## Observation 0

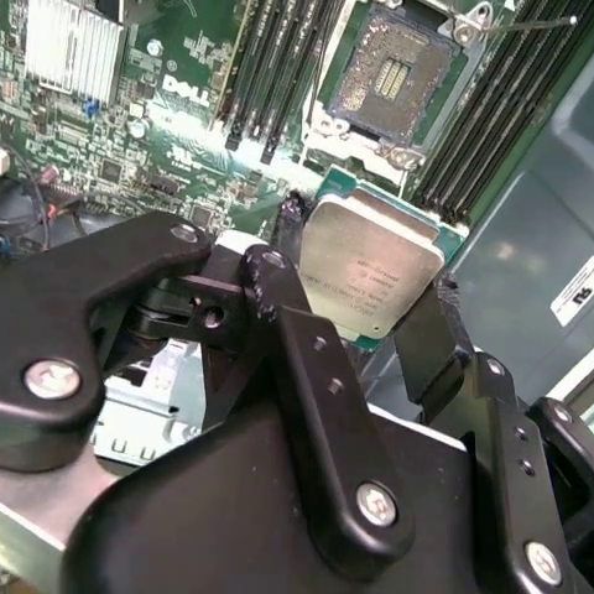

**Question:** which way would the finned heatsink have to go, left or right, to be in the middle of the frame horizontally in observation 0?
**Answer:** right

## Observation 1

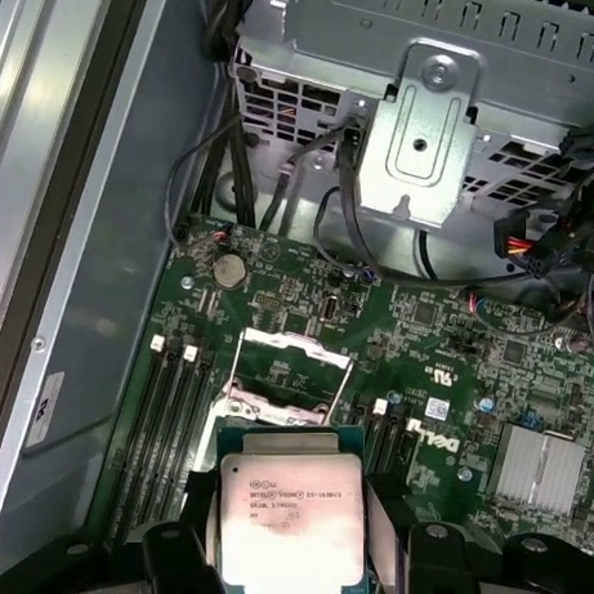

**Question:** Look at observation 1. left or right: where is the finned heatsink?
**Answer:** right

